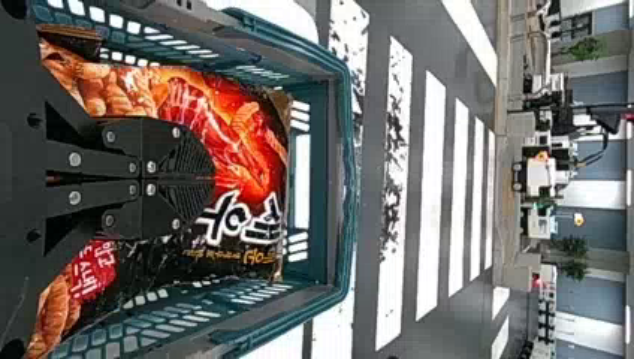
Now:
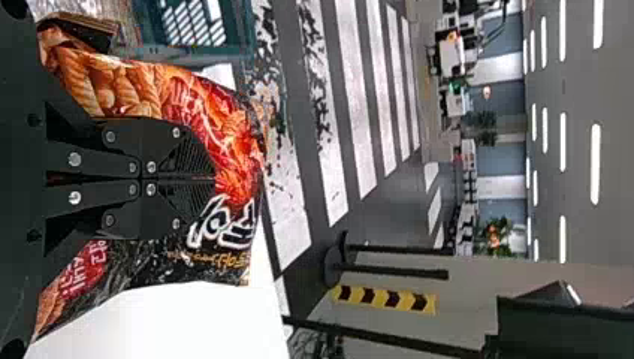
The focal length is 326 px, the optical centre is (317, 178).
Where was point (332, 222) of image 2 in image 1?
[380, 345]
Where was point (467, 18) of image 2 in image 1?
[560, 138]
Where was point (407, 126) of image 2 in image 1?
[480, 242]
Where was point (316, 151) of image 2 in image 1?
[377, 262]
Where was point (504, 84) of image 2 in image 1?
[600, 212]
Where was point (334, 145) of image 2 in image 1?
[398, 257]
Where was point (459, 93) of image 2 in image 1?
[545, 214]
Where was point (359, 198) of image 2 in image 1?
[415, 319]
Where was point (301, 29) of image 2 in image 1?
[386, 134]
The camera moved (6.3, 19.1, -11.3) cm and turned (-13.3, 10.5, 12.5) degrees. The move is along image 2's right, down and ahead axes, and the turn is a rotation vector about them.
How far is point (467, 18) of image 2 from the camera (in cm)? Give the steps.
In image 1: (560, 138)
Lens distortion: small
Corrected for the turn = (560, 138) rotated by (13.3, -10.5, -12.5) degrees = (470, 22)
Disparity in y = 22 − 18 = 4 px, too small to triangulate
Estimated depth ≈ 838.3 cm
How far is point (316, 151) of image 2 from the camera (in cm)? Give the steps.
In image 1: (377, 262)
Lens distortion: small
Corrected for the turn = (377, 262) rotated by (13.3, -10.5, -12.5) degrees = (324, 176)
Disparity in y = 176 − 151 = 25 px
Pixels from centre = 176 − 178 = -2 px
Depth = (focal length × move down − pixels from centre × move ahead) / disparity = (326 × 19.1 − (-2) × (-11.3)) / 25 = (6226.6 − 22.6) / 25 = 6204 / 25 = 248.2 cm
